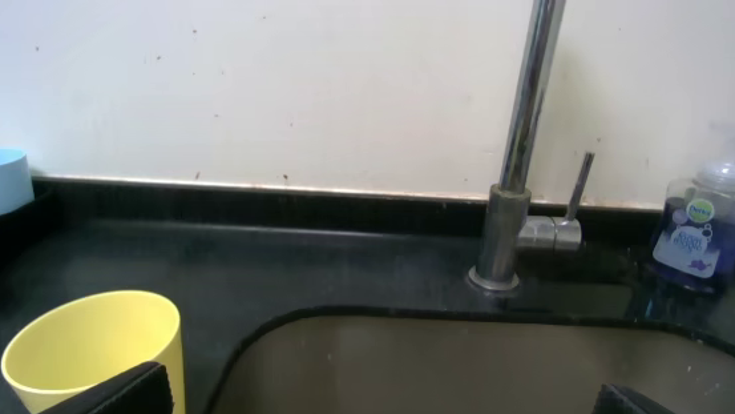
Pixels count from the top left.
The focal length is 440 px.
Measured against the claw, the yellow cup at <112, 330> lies left.
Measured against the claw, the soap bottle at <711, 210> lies right.
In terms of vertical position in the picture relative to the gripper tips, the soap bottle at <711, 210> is further up.
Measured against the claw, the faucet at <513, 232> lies right.
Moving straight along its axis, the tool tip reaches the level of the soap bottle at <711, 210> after 28.3cm.
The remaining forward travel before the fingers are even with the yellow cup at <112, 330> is 9.8cm.
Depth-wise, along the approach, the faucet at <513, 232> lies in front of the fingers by 24.9cm.
